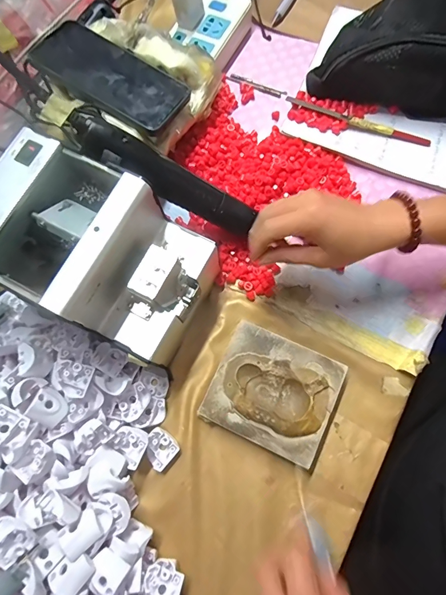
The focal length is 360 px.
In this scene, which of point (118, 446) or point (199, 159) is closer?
point (118, 446)

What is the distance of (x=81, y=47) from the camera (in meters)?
0.42

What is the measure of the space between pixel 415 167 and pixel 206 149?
25.2 centimetres

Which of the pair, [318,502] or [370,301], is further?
[370,301]

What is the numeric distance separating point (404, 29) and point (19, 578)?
0.63 m

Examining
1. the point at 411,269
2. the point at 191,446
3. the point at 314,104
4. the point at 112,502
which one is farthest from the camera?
the point at 314,104

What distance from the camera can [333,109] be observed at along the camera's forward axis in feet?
1.51

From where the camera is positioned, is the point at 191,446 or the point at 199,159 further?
the point at 199,159

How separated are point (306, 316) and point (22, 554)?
1.066 ft

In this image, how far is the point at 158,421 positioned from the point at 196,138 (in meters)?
0.34

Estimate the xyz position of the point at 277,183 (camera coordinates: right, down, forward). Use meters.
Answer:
(0.064, -0.134, 0.425)

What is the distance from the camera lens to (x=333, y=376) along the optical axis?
1.156 ft

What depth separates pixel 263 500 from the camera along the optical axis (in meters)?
0.35

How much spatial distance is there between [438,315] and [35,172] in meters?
0.41

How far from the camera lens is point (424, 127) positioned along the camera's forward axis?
441 millimetres

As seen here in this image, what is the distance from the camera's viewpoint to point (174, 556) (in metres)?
0.34

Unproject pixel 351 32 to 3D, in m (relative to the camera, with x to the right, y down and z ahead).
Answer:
(0.153, -0.317, 0.432)

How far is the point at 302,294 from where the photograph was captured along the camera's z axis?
0.40m

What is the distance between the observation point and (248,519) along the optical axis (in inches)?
13.79

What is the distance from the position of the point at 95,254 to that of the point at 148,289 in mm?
54

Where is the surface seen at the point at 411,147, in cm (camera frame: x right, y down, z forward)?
(22.9, -18.1, 43.9)

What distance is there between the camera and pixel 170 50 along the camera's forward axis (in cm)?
41.9

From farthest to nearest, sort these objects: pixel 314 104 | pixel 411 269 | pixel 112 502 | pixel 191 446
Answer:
1. pixel 314 104
2. pixel 411 269
3. pixel 191 446
4. pixel 112 502
